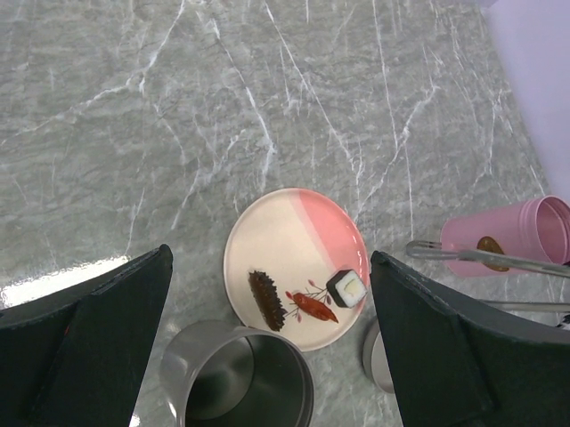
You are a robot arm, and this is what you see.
**Distance of the spot at pixel (514, 283) from camera < 44 centimeters? (yes/no)**
No

**From the camera, how far is the spot at pixel (182, 358)?**
Roughly 31.5 centimeters

**Less than 60 centimeters between the lens and the spot at pixel (44, 18)? (yes/no)**
Yes

**Distance of the spot at pixel (183, 283) relative to the spot at pixel (353, 165)?**
Roughly 30.6 centimeters

**Does the spot at pixel (100, 146) or the spot at pixel (353, 165) sit farther from the camera?**
The spot at pixel (353, 165)

**Looking at this photo, what's the depth of the spot at pixel (183, 283)?**
Roughly 40.2 centimeters

